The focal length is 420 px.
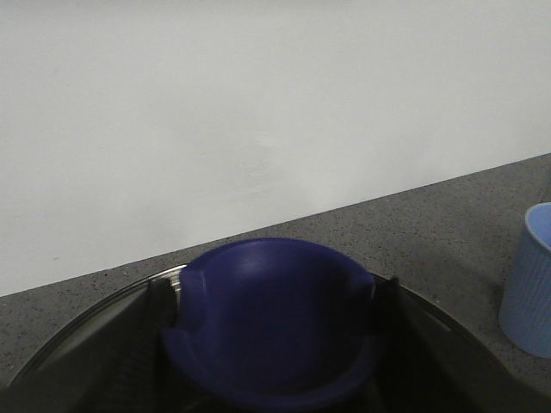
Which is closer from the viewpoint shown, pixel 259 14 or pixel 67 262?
pixel 259 14

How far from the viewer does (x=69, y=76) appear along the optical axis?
29.8 cm

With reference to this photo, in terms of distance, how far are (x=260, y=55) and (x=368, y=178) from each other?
207 mm

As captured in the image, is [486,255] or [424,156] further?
[424,156]

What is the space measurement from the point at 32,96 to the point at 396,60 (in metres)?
0.317

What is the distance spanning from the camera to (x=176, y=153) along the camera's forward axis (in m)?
0.363

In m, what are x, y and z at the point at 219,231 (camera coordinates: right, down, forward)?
(-0.058, 0.043, 0.429)

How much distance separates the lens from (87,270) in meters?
0.386

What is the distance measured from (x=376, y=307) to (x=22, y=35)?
281 millimetres

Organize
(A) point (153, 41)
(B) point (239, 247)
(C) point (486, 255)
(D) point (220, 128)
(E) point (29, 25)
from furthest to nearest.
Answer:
(C) point (486, 255), (D) point (220, 128), (A) point (153, 41), (E) point (29, 25), (B) point (239, 247)

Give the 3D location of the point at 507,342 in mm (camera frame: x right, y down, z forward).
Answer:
(189, 124, 349)

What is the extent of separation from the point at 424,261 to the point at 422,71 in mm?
194

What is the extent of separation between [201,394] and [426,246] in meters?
0.367

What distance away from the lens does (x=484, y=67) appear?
0.472 m

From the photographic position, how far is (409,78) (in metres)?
0.437

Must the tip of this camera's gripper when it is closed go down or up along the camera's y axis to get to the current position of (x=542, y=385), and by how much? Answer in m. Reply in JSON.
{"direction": "down", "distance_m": 0.112}

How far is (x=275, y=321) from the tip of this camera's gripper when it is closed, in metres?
0.005

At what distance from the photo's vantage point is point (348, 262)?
12.6 cm

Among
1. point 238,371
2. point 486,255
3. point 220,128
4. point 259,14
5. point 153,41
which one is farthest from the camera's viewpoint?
point 486,255

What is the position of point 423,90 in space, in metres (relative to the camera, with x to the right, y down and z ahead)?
(0.157, -0.105, 0.454)

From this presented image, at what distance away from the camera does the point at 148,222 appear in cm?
38.7

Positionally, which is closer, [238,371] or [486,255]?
[238,371]

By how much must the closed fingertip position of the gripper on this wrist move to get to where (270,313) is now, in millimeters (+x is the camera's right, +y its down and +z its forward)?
(-1, 2, 4)

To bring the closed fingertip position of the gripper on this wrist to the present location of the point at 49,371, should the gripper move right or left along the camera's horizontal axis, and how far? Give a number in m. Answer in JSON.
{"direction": "left", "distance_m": 0.037}

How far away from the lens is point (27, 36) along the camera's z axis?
27.6cm

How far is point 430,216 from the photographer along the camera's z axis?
48.7 centimetres
